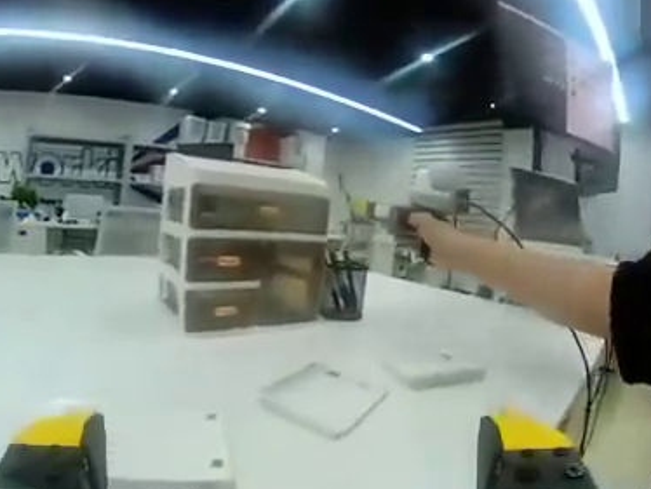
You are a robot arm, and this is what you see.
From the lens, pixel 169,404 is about 28.5 centimetres away.
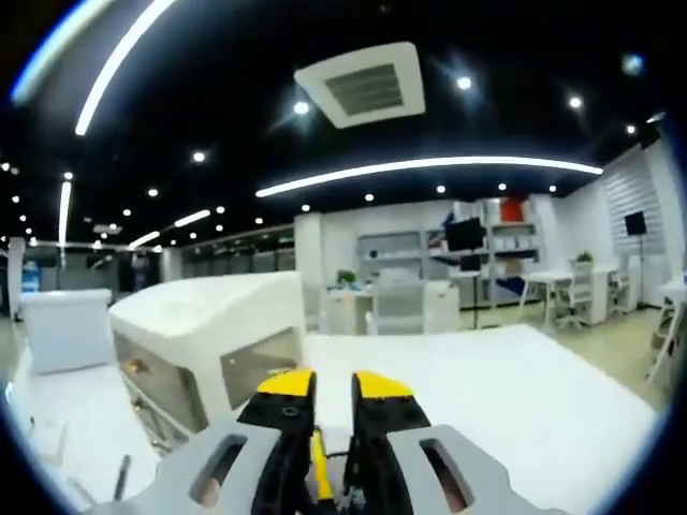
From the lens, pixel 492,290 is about 392.6 centimetres away.
